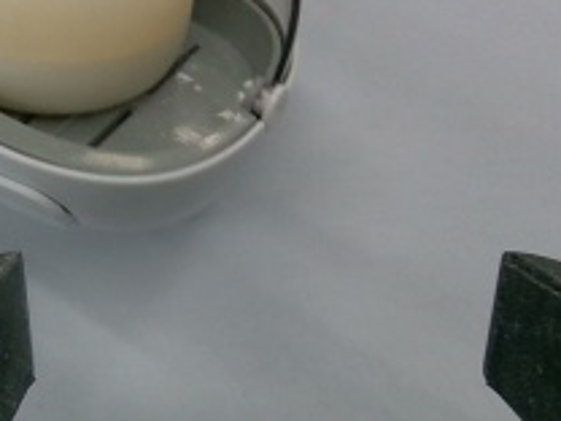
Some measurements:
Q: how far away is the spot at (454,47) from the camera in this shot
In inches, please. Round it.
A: ~7 in.
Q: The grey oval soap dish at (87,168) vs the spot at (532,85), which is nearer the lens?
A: The grey oval soap dish at (87,168).
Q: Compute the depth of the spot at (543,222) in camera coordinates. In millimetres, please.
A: ~169 mm.
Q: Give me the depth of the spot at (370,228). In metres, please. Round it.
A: ~0.17 m.
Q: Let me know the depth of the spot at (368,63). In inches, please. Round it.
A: ~7 in.
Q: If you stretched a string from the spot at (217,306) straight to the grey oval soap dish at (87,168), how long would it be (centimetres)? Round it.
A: ~6 cm.
